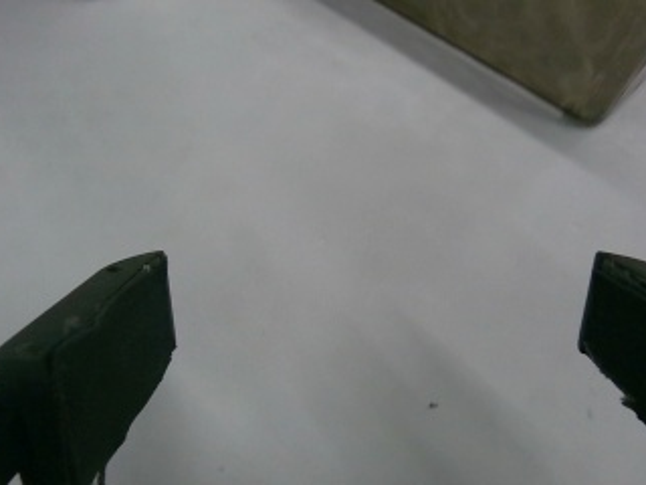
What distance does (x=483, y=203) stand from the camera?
16.6cm

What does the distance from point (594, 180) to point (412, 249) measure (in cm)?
8.2

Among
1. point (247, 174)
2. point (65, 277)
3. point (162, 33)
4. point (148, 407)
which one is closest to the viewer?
point (148, 407)

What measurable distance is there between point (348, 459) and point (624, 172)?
154 millimetres

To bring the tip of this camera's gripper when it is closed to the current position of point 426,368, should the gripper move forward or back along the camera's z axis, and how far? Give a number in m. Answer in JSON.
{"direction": "forward", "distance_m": 0.023}

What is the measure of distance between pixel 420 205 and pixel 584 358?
0.075 meters

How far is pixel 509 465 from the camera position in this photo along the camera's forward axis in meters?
0.122

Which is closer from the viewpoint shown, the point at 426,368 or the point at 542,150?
the point at 426,368

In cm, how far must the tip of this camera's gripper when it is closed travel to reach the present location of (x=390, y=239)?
4.9

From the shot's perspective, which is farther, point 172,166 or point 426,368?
point 172,166

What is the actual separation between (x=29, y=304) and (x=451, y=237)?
0.146 meters

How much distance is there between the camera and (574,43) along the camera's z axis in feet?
0.532

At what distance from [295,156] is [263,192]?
0.071ft

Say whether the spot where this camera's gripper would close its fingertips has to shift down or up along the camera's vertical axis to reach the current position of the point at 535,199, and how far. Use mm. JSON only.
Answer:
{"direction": "up", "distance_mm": 23}

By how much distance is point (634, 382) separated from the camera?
0.236ft

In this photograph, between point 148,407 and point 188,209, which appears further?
point 188,209

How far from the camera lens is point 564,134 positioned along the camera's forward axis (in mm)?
183

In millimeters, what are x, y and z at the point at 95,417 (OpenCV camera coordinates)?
(-33, 25, 65)

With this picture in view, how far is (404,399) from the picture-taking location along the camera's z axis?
0.430ft

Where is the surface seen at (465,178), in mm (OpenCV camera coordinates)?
(56, -25, 171)

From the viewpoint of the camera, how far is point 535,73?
18.3 cm

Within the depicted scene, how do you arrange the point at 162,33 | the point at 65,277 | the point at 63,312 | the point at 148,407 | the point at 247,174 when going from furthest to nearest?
the point at 162,33, the point at 247,174, the point at 65,277, the point at 148,407, the point at 63,312

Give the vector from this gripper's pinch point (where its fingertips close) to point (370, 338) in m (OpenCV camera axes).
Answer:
(0.003, 0.024, 0.029)

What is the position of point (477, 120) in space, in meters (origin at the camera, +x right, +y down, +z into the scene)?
(0.067, -0.053, 0.187)

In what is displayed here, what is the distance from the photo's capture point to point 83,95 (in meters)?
0.198

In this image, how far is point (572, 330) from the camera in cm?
14.1

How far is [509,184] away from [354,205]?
0.204 ft
